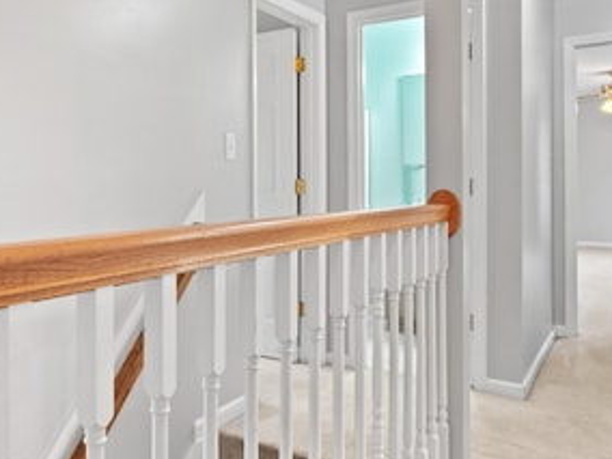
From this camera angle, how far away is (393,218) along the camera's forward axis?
1706 millimetres

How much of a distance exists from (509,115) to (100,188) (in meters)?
2.35

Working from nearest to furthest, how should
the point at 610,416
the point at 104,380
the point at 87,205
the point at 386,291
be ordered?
the point at 104,380
the point at 386,291
the point at 87,205
the point at 610,416

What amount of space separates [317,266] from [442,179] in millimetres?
1142

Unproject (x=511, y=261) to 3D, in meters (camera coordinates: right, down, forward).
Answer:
(1.04, 0.16, 3.71)

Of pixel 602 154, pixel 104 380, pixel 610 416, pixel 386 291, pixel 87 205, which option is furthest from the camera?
pixel 602 154

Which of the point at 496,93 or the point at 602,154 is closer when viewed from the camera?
the point at 496,93

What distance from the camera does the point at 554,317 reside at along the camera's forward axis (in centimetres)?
505

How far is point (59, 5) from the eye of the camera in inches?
79.7

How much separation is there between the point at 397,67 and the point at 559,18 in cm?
112

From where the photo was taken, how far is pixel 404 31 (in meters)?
5.24

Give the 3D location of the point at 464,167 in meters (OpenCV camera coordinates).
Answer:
(0.52, -0.23, 2.38)

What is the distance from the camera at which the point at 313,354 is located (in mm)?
1327

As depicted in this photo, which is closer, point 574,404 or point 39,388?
point 39,388

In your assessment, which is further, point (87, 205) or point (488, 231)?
point (488, 231)

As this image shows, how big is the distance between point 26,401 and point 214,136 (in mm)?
2430

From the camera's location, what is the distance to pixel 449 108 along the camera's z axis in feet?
7.62

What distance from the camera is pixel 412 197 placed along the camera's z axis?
18.2ft

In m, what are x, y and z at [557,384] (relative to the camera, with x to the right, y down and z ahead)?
(1.32, 0.84, 3.95)

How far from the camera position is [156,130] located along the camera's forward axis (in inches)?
101

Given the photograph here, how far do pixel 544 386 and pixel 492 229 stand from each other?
3.01 ft

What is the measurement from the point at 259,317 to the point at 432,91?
1.52 meters

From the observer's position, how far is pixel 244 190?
324 cm
